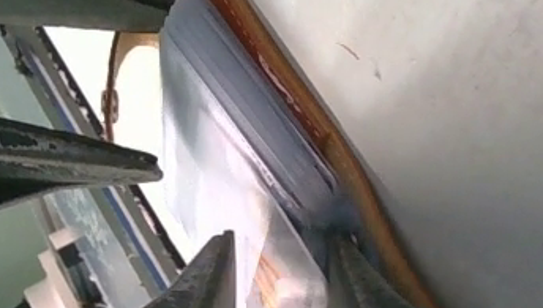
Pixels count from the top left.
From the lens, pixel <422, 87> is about 4.3 in away.
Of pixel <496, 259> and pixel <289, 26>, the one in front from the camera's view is pixel <496, 259>.
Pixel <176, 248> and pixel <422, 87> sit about 10.0 in from each other.
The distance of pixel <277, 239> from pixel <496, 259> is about 2.2 in.
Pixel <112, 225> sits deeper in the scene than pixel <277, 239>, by 12.2 in.
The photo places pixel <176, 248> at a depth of 13.6 in.
